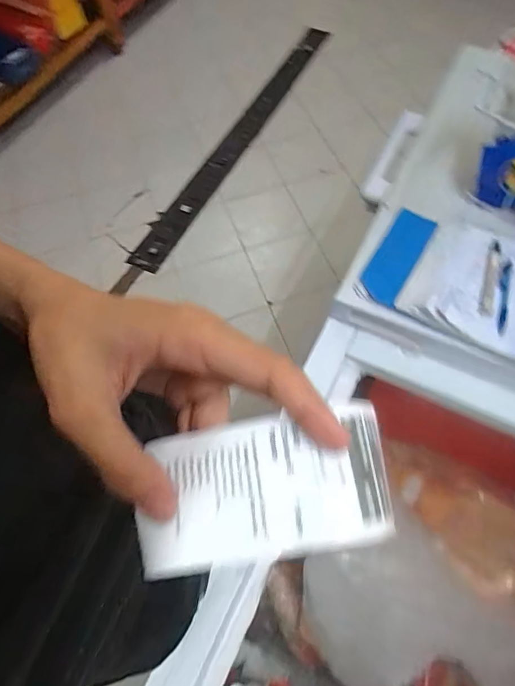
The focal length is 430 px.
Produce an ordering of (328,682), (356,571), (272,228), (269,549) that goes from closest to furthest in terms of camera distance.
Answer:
(269,549) < (356,571) < (328,682) < (272,228)

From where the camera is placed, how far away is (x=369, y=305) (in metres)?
0.671

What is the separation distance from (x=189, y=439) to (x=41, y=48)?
2.736 meters

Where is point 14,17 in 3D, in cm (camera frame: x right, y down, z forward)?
(-120.9, -162.4, 212.9)

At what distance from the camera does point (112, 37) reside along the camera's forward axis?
2.266 m

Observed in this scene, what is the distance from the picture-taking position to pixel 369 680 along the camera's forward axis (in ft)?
2.489

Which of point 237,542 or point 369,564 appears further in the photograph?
point 369,564

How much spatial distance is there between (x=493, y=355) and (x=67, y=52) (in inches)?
99.70

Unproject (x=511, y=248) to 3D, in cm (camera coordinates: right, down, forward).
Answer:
(41.1, -15.2, 67.5)

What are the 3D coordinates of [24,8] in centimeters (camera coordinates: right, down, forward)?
(-115.6, -166.0, 211.4)

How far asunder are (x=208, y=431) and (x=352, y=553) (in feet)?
2.337

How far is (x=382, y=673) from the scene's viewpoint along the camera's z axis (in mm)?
728

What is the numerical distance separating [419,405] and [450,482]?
0.205m

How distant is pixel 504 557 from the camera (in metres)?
0.934

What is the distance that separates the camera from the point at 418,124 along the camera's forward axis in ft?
2.867

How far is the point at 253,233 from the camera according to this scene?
187.9 cm

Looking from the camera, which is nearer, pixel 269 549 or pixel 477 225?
pixel 269 549

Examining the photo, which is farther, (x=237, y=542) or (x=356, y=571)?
(x=356, y=571)

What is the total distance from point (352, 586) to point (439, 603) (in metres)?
0.144

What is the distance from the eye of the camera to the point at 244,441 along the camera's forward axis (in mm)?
202

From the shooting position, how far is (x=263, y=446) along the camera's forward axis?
199mm

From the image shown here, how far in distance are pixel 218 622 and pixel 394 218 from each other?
674mm

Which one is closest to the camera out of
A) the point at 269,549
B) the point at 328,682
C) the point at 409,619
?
the point at 269,549
